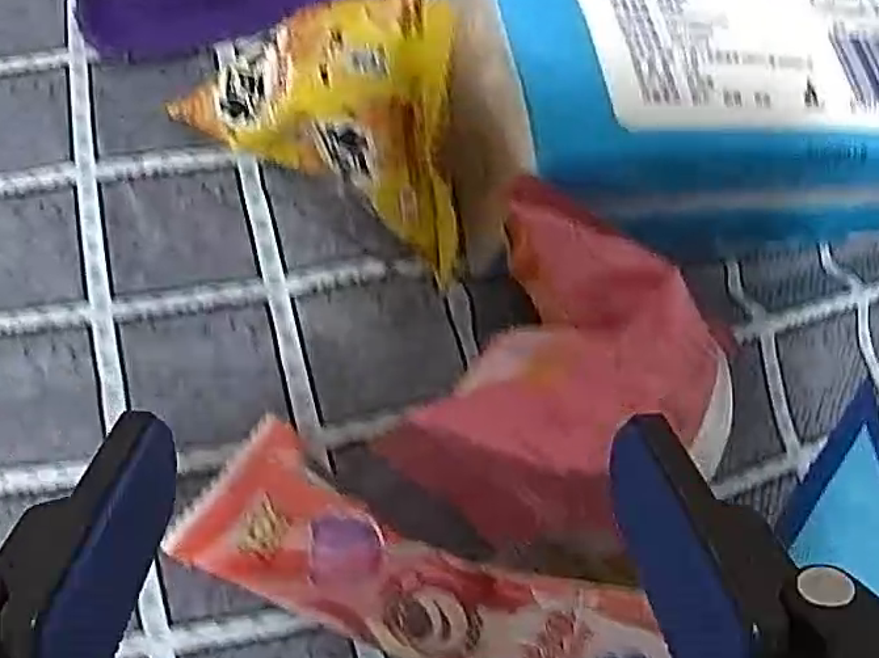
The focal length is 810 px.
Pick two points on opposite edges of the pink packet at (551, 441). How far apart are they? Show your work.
Real size ≈ 6.4 cm
Endpoints: (495, 544), (655, 255)
Size in pixels = √((655 − 495)² + (544 − 255)²) = 330 px
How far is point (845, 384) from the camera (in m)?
0.206
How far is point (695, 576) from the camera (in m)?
0.079
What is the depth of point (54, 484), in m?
0.157
